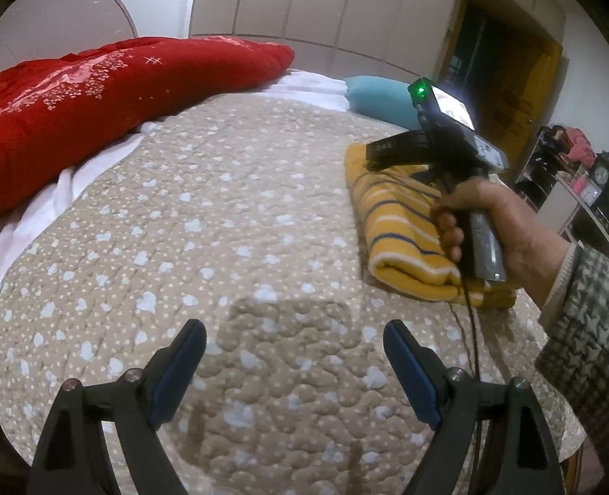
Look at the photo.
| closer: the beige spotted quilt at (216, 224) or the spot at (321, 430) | The spot at (321, 430) |
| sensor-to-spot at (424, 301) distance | 8.5 inches |
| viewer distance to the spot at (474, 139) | 6.6 inches |
